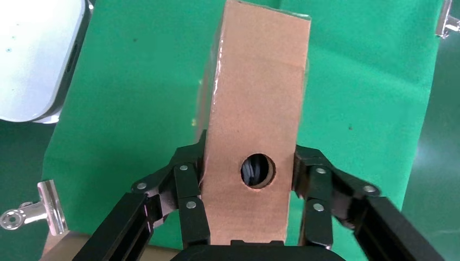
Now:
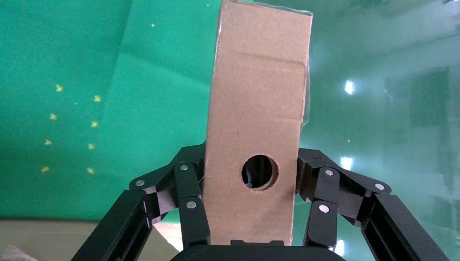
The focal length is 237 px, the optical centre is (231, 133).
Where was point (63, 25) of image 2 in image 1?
out of view
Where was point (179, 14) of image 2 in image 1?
out of view
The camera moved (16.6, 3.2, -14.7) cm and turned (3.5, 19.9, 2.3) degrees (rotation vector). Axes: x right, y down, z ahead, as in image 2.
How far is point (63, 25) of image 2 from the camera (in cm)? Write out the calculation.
Same point in image 1: out of view, so can't triangulate
Depth by eye ≈ 51.2 cm
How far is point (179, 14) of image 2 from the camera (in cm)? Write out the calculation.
Same point in image 1: out of view, so can't triangulate
Depth by eye ≈ 63.3 cm
